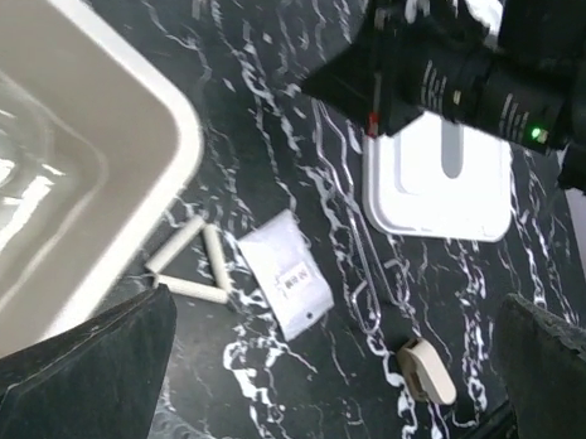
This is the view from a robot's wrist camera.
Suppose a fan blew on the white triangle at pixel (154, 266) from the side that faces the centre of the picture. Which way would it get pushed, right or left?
Left.
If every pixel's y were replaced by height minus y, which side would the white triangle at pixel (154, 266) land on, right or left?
Left.
